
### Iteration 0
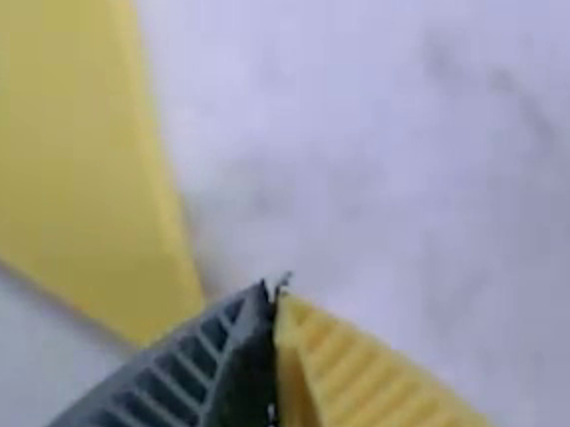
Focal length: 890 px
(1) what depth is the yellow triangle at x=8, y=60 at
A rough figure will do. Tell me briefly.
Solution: That's 5 inches.

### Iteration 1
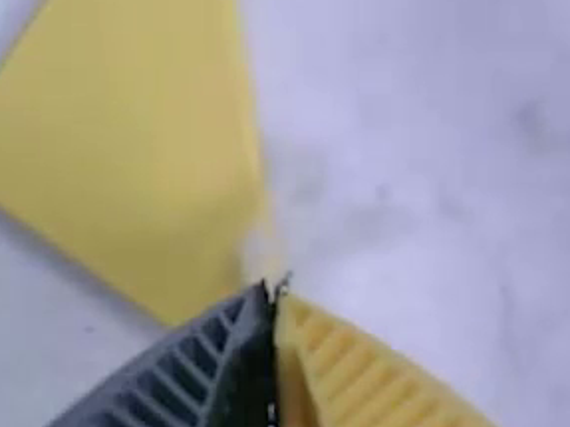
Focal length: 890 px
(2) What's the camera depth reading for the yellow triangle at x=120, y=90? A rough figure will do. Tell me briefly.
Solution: About 5 inches from the camera.

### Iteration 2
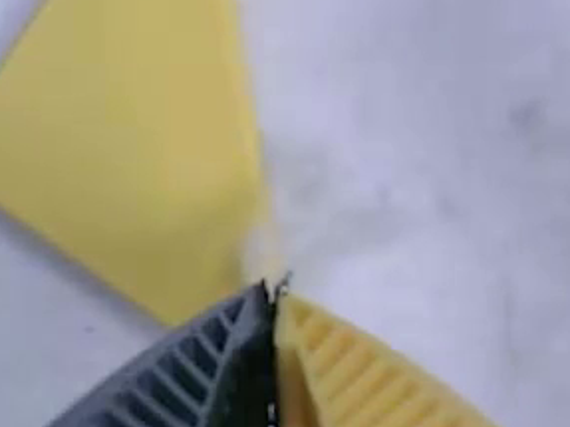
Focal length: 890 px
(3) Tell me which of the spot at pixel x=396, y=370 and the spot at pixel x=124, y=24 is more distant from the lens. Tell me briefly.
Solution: That's the spot at pixel x=124, y=24.
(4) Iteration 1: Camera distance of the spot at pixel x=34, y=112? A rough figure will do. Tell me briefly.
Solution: The camera is 5 inches from the spot at pixel x=34, y=112.
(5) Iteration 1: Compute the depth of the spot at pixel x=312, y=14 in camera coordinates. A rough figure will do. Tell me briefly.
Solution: Depth: 6 inches.

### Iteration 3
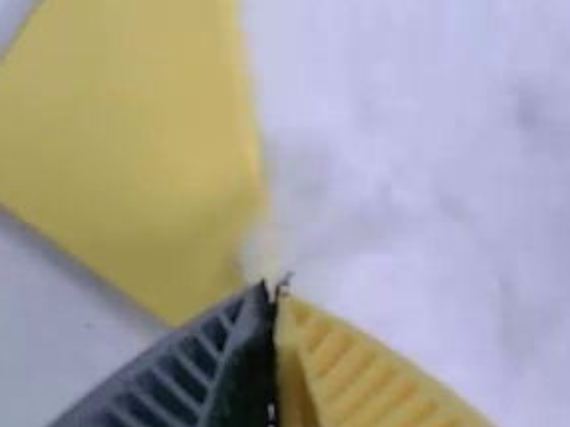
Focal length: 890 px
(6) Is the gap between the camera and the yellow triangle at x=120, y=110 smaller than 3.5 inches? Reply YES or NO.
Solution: NO
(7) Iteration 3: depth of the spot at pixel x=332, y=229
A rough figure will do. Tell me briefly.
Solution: About 6 inches from the camera.

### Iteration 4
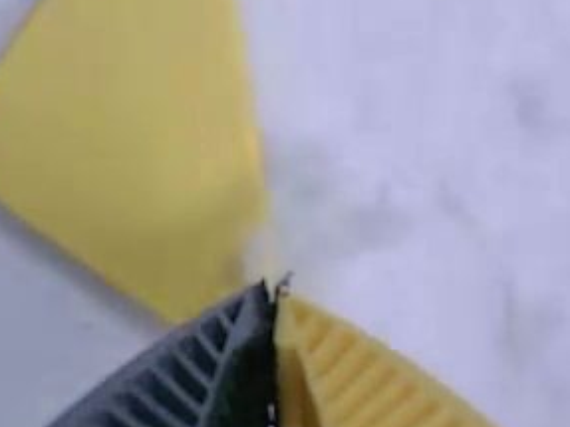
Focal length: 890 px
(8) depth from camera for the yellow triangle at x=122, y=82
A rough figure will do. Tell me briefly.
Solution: That's 5 inches.
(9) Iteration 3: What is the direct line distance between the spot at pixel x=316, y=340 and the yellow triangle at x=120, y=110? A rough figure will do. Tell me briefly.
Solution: They're about 2 inches apart.
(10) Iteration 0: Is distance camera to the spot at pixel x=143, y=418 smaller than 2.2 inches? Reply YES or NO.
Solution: NO
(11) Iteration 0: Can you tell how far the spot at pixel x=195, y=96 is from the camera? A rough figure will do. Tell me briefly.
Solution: Somewhere near 5 inches.
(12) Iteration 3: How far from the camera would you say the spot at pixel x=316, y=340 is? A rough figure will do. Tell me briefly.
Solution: Its depth is about 5 inches.
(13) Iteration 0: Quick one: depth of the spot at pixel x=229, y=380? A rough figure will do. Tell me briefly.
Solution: Approximately 4 inches.
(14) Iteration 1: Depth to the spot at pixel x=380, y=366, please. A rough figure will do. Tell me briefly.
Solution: I'd say 4 inches.
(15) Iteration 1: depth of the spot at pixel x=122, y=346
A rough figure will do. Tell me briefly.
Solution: Depth: 6 inches.
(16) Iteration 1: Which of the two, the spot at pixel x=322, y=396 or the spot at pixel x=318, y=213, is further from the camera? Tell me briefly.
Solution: The spot at pixel x=318, y=213 is further.
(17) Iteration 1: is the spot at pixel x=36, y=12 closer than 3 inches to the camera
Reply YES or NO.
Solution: NO
